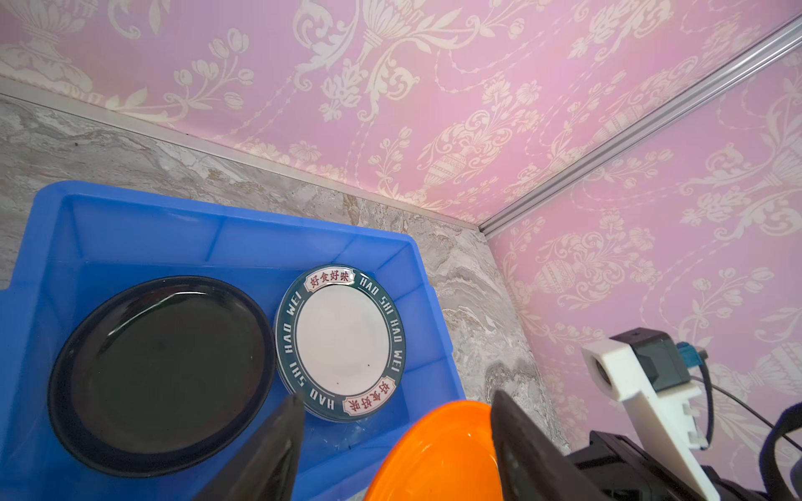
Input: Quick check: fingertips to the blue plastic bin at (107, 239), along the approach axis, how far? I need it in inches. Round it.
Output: About 6 inches, forward only.
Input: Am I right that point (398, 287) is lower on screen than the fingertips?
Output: No.
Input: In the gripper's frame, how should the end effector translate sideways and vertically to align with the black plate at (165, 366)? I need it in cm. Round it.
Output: It's 19 centimeters left and 10 centimeters down.
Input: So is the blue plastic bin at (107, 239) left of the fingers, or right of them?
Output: Left, that's it.
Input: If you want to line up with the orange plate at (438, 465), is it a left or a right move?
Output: Right.
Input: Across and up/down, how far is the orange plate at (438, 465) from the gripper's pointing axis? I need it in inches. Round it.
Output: Shift 1 inch right and 4 inches down.
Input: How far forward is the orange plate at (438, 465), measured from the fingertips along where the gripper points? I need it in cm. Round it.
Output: 3 centimeters more.
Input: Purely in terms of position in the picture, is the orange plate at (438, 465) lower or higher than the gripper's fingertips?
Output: The orange plate at (438, 465) is lower in the picture.
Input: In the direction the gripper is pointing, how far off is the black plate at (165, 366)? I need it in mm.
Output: 109 millimeters or so.
